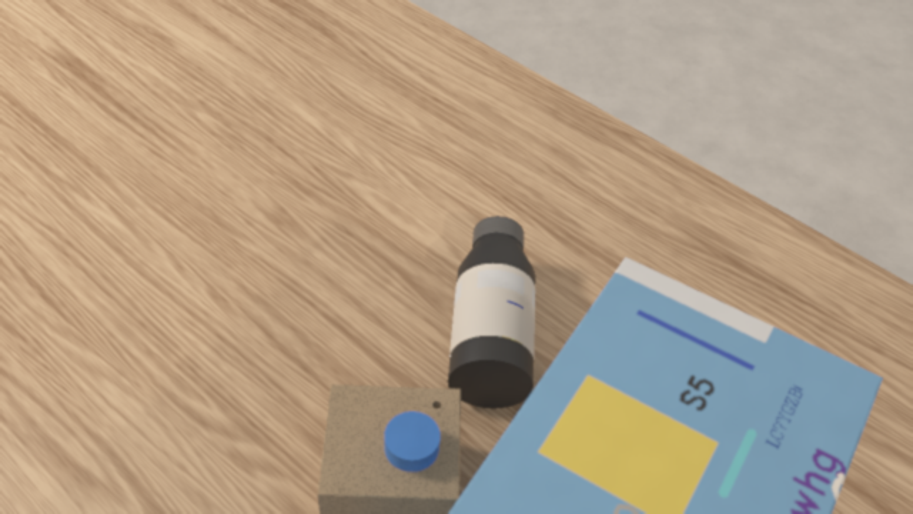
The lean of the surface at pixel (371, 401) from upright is 90°.
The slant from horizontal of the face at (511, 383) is 90°.
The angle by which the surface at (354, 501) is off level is 88°.
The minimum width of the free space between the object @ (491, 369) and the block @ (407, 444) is 2.2 cm.
